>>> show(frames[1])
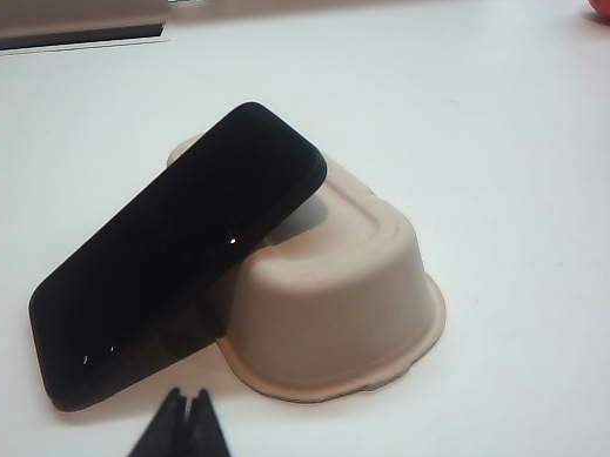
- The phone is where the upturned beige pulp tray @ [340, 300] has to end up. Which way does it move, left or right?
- left
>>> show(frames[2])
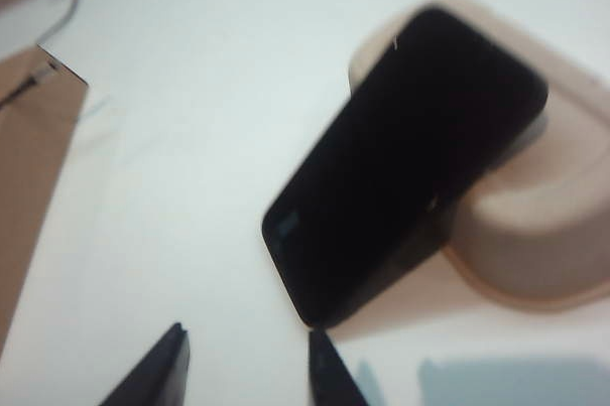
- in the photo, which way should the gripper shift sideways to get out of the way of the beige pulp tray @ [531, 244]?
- left
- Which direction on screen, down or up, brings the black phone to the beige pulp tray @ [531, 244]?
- down
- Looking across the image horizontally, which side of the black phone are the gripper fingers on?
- left
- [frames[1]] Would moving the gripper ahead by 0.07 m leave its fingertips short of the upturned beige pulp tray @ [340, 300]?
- yes
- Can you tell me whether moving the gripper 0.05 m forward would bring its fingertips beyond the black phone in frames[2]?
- no
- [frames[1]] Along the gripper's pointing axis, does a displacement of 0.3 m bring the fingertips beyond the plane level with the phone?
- yes
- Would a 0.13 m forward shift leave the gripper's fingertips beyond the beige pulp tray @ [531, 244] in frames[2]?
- yes
